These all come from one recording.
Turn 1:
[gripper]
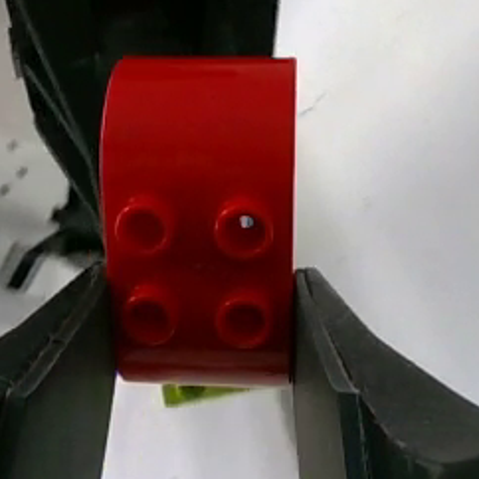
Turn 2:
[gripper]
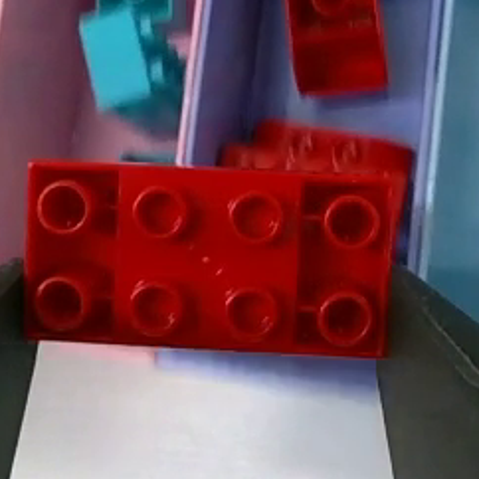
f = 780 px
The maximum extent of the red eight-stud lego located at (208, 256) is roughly 6.3 centimeters.
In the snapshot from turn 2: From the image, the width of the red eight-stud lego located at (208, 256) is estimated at 3.1 centimeters.
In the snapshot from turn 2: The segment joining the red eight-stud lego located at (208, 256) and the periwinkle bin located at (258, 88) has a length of 18.5 centimeters.
